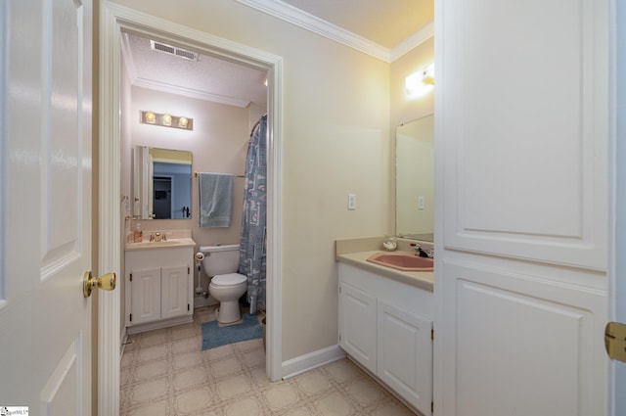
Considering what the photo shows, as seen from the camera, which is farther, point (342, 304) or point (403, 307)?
point (342, 304)

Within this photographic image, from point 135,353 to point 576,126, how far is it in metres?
2.99

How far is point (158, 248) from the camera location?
2.43m

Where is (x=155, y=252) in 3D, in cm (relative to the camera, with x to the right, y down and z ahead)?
(-156, 43, 242)

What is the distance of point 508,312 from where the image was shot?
87 cm

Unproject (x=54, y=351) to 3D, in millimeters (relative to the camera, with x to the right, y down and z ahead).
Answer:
(-504, 280, 479)

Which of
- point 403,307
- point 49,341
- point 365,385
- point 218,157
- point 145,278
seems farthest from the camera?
point 218,157

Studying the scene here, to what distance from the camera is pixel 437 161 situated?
1.11 metres

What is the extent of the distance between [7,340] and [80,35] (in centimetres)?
77

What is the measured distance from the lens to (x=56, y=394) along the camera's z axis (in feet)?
1.59

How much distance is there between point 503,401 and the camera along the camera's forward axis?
89cm

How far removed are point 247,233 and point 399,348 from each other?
81.3 inches

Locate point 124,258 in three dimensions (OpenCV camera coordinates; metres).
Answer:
(-1.76, 0.48, 2.30)

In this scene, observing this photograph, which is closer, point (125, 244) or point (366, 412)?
point (366, 412)

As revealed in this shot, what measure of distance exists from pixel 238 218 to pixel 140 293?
1.33 meters

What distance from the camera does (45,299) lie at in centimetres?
45

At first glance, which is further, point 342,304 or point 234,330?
point 234,330

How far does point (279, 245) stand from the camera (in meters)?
1.73

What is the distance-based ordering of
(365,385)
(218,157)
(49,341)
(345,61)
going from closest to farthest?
(49,341)
(365,385)
(345,61)
(218,157)

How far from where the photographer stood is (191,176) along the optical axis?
3.01 metres

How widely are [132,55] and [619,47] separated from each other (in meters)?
3.10

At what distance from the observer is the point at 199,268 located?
9.51ft

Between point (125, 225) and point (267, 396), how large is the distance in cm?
208
